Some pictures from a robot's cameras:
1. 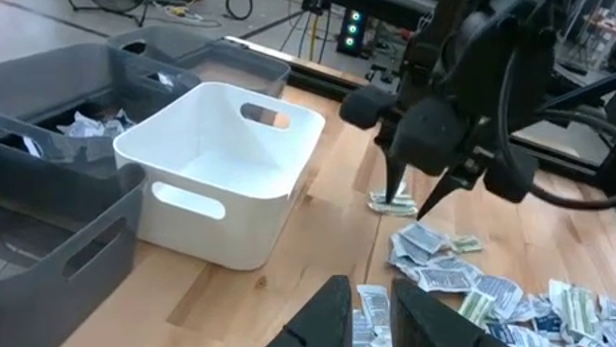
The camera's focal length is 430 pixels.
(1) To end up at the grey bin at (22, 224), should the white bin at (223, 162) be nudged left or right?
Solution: Left
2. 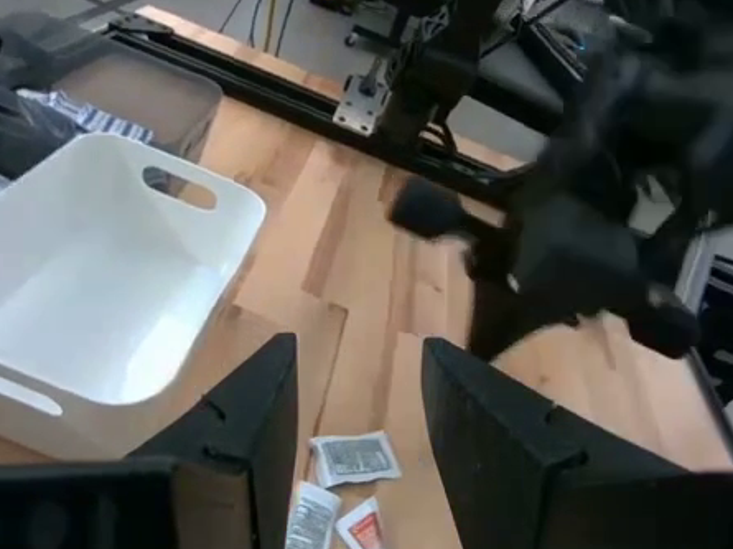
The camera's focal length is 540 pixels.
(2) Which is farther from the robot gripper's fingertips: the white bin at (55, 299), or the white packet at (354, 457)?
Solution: The white bin
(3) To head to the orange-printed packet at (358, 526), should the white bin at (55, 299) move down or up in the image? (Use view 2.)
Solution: Down
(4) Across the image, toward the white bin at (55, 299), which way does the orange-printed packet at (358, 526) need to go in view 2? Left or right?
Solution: Left
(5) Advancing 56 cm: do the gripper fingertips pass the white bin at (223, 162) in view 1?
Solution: Yes
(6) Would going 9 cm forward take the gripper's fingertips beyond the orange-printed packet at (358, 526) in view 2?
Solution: No
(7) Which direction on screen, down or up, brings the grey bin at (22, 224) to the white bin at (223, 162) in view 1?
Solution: Up
